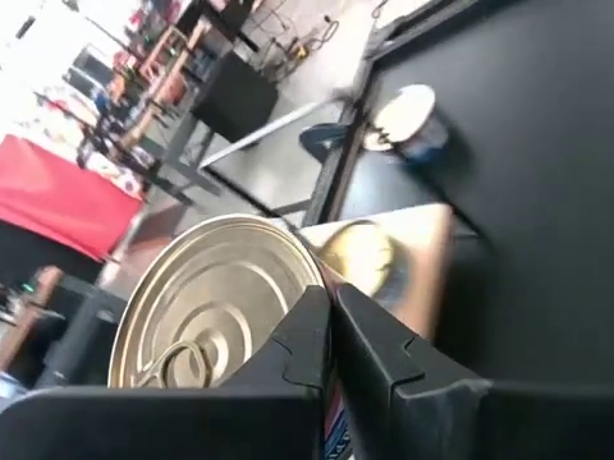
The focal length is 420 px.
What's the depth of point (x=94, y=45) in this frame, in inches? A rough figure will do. About 157 inches from the camera.
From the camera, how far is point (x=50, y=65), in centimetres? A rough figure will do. It's about 390 centimetres away.
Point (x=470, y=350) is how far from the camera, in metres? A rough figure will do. Depth: 0.31 metres.
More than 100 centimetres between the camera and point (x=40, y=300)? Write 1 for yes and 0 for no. 1
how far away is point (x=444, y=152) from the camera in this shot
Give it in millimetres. I'd say 438 millimetres.
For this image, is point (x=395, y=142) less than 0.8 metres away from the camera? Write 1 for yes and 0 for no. 1
